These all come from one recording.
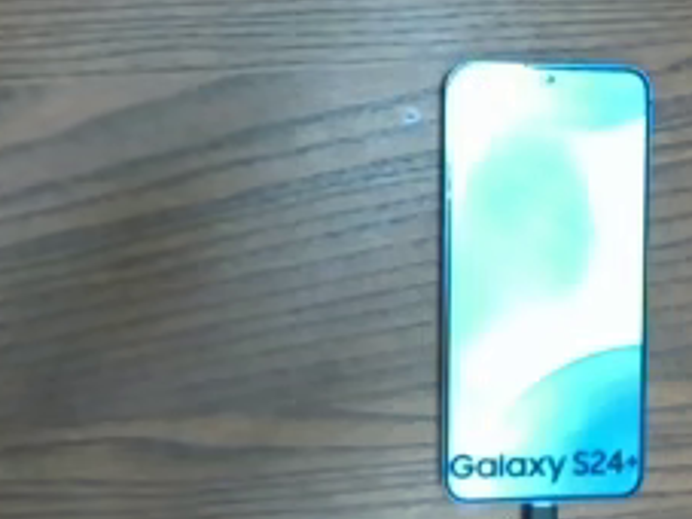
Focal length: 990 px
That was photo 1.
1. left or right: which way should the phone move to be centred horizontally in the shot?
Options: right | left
left
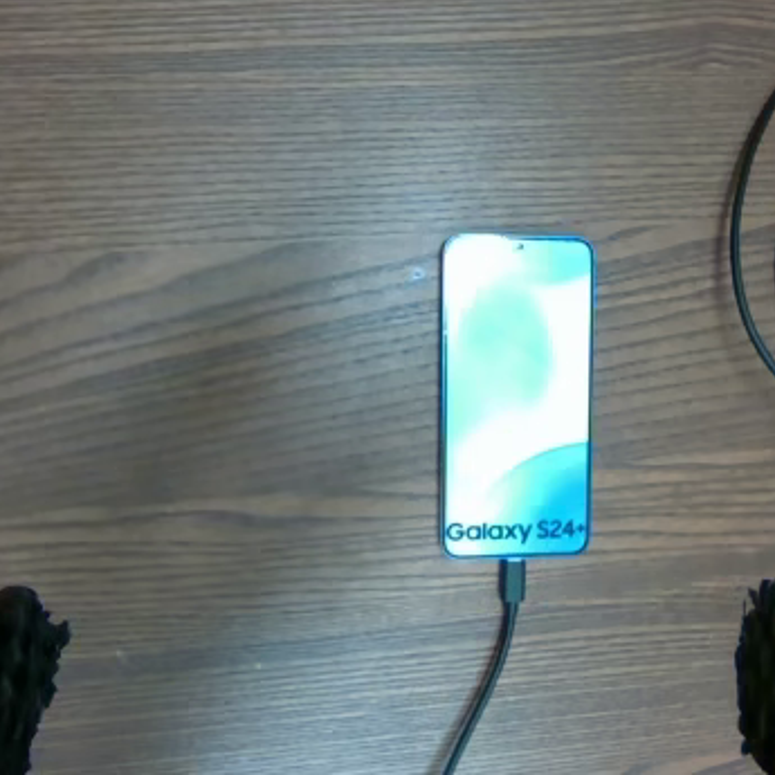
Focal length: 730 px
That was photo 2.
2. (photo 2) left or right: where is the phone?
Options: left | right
right
